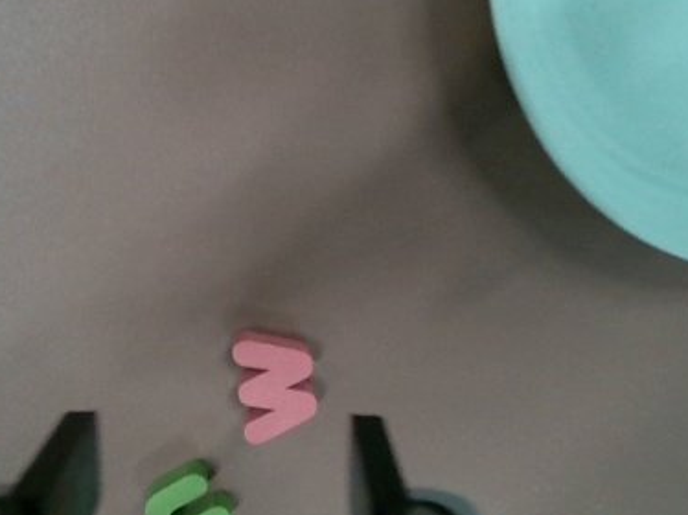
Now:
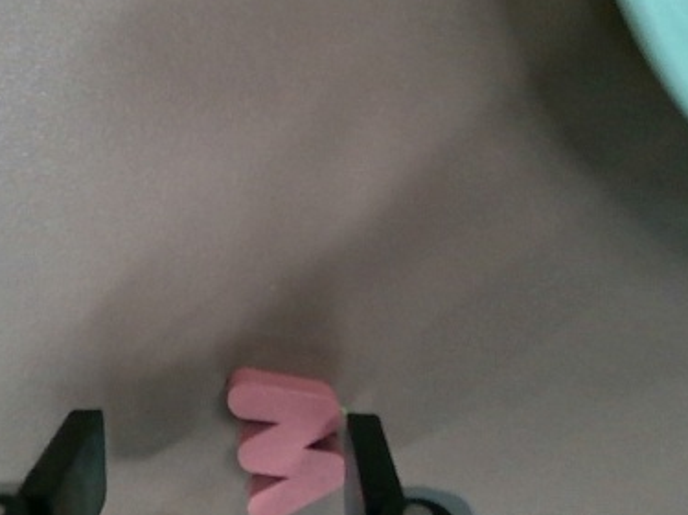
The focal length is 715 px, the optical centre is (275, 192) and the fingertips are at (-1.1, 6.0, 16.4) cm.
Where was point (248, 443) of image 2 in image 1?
[246, 384]
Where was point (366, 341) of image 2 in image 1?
[334, 311]
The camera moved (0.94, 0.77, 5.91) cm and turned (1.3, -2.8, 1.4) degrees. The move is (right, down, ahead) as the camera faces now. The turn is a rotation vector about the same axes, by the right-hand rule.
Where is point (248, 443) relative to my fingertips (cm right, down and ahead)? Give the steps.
Match in image 1: (246, 384)
Lens distortion: small
With the camera's turn undone = (246, 384) rotated by (-1.3, 2.8, -1.4) degrees = (286, 402)
Shift in y = 402 - 443 = -41 px
Pixels from centre = 402 - 192 = 210 px
Depth = (focal length × move down - pixels from centre × move ahead) / shift = (715 × 0.77 - 210 × 5.91) / (-41) = (550.55 - 1241.1) / (-41) = -690.55 / (-41) = 16.8 cm
Right of the camera = (x - centre x) × depth / focal length = (248 - 275) × 16.8 / 715 = -0.6 cm
Down from the camera = (y - centre y) × depth / focal length = (443 - 192) × 16.8 / 715 = 5.9 cm
From the fingertips = (right, down, depth) - fingertips = (-0.6, 5.9, 16.8) - (-1.1, 6.0, 16.4) = (0.5, -0.1, 0.4) cm
Is that point where the fingertips would close? yes
